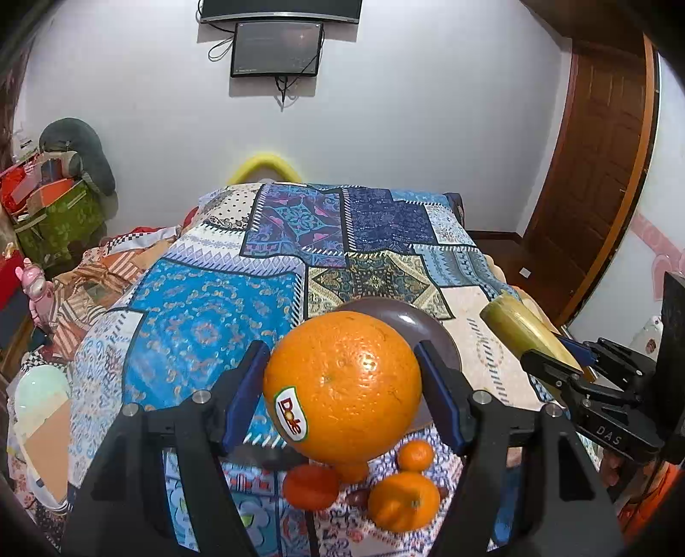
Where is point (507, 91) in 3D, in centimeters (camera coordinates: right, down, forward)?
(106.3, -120.2, 112.3)

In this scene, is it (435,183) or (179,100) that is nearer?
(179,100)

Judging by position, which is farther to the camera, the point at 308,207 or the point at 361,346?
the point at 308,207

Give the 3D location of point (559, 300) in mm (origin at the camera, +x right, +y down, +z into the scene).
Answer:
(1569, 164, 1430)

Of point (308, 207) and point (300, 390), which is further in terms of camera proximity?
point (308, 207)

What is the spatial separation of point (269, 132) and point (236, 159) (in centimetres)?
20.5

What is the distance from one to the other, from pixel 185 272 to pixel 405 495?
40.0cm

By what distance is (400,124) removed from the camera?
1.208 m

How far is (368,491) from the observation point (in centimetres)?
18.6

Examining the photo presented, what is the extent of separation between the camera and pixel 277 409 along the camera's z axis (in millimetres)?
87

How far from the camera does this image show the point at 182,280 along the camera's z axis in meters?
0.343

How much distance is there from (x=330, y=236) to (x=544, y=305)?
5.343ft

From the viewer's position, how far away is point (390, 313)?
0.363 meters

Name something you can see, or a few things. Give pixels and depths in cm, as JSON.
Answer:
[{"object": "large stickered orange", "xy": [342, 386], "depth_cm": 8.3}]

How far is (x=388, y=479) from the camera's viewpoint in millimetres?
179

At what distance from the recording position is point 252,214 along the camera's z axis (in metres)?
0.499

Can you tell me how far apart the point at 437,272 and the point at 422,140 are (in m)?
1.123

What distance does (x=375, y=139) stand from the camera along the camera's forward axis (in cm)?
124.2
